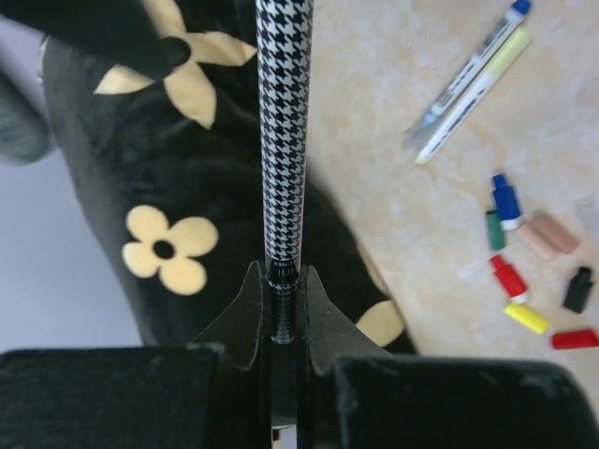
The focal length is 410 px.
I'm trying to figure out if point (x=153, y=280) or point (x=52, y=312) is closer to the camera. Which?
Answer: point (x=153, y=280)
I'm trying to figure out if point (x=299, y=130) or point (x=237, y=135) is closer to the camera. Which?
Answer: point (x=299, y=130)
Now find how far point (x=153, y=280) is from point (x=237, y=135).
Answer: 7.0 in
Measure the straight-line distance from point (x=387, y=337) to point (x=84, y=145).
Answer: 15.3 in
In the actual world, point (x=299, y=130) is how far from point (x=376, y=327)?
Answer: 14.8 in
